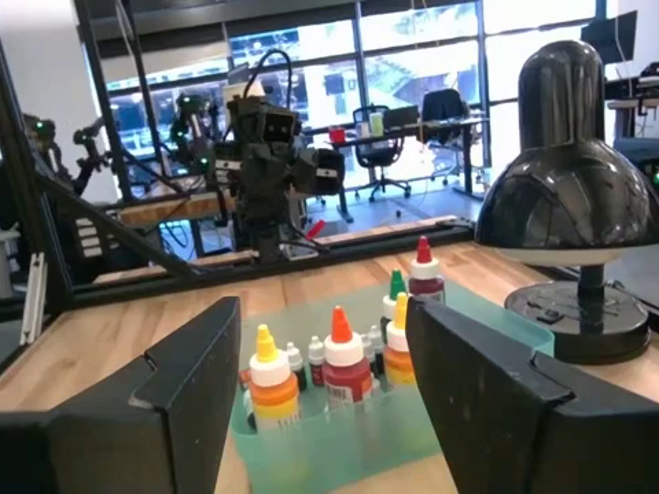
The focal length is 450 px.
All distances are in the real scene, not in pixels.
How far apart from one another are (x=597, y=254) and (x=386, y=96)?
4181mm

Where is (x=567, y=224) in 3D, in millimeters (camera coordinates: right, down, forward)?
(171, -16, 337)

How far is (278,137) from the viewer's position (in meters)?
0.613

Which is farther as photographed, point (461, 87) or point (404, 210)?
point (461, 87)

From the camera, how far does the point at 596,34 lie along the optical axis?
144.06 inches

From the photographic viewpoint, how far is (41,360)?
552 mm

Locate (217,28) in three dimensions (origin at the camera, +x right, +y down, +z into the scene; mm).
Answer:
(-956, -1867, 3725)

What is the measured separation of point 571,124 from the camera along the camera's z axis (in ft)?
1.137

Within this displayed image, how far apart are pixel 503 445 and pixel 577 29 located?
17.289 feet

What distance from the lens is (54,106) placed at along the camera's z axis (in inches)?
120.47

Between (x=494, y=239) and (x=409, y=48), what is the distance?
4.261 metres

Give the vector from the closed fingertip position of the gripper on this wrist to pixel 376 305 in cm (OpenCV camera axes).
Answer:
(4.9, 4.5, 38.5)

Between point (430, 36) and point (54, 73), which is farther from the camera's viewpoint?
point (430, 36)

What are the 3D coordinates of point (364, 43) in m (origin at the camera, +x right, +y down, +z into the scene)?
(0.311, -1.859, 4.105)

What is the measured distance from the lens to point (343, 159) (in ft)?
2.062

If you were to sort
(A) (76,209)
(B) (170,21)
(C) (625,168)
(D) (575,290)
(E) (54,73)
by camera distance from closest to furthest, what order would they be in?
(C) (625,168) < (D) (575,290) < (A) (76,209) < (E) (54,73) < (B) (170,21)

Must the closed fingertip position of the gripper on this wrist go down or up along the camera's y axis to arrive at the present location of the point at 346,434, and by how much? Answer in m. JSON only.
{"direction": "down", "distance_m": 0.107}

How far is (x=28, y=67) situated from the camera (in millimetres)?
2980

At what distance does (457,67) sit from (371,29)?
892 mm

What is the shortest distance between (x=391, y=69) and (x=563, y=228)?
13.820 ft

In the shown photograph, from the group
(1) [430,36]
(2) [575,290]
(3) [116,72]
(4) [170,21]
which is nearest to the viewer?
(2) [575,290]

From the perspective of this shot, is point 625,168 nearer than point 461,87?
Yes

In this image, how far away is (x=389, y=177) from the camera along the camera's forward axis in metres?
4.341

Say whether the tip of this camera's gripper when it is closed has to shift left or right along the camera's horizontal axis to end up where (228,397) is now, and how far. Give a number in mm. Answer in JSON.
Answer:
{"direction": "left", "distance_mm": 21}

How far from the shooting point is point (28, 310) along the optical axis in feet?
2.092

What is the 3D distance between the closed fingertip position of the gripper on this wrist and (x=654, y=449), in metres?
0.069

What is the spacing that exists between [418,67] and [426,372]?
4.533 meters
